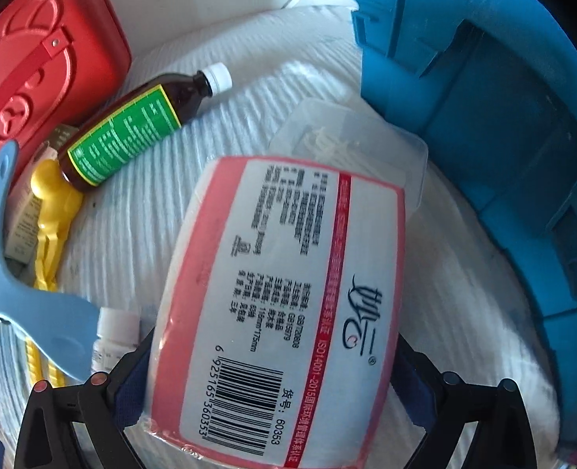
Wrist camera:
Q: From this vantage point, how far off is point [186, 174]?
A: Around 5.9 inches.
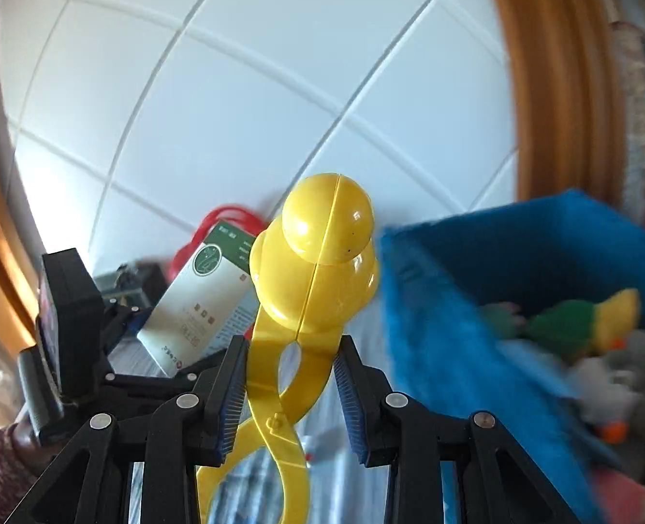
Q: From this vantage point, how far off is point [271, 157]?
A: Around 24.5 inches.
